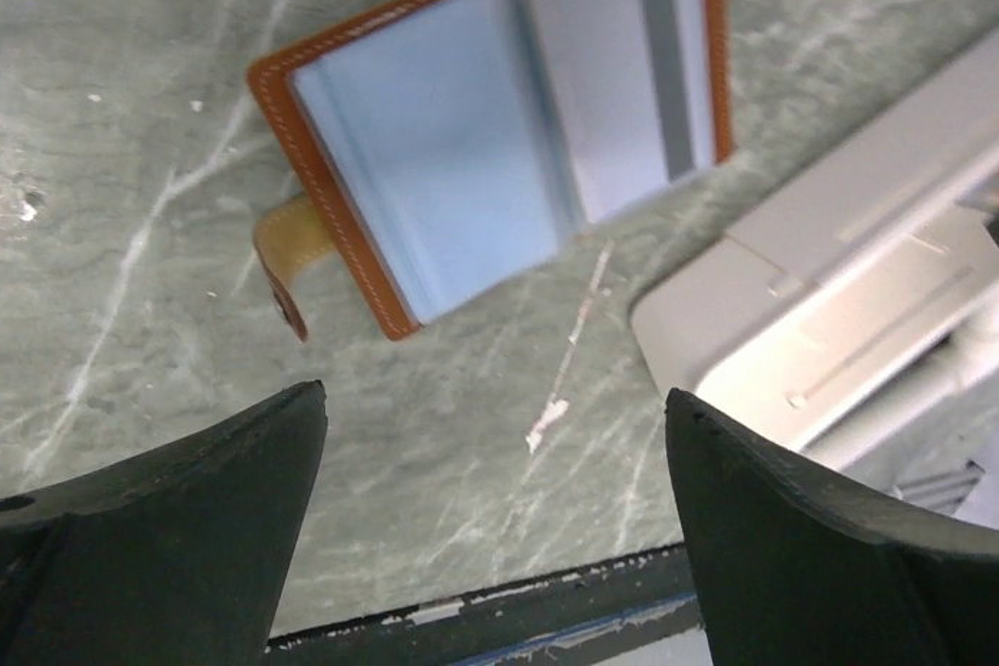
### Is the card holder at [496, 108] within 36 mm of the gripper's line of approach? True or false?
True.

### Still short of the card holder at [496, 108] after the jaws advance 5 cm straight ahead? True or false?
True.

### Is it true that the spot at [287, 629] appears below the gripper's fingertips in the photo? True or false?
True.

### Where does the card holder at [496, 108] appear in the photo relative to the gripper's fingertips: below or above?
Above.

